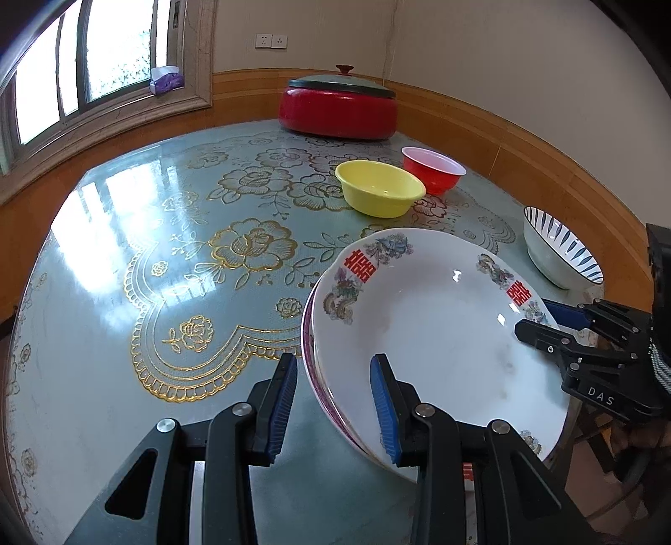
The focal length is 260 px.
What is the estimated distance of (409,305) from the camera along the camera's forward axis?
7.33 inches

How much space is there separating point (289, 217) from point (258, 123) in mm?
575

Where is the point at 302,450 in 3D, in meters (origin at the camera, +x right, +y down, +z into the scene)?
(-0.019, 0.098, 0.137)

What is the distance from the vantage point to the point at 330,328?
13.7 cm

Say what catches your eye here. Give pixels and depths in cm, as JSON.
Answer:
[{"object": "top plate", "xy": [436, 327], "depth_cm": 18.0}]

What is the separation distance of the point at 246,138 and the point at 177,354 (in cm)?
54.5

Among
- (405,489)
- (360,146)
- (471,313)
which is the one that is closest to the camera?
(405,489)

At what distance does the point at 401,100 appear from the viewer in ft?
4.267

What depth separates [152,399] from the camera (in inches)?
5.44

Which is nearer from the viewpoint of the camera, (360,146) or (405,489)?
(405,489)

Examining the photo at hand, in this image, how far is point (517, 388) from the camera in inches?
5.79

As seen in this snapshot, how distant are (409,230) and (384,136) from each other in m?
0.515

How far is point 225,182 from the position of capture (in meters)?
0.347

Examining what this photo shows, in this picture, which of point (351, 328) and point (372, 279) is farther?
point (372, 279)

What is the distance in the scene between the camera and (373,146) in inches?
21.64

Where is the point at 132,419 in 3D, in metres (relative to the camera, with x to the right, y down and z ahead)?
(-0.143, 0.090, 0.124)

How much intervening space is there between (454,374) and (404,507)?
98mm

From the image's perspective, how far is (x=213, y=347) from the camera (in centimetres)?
17.5
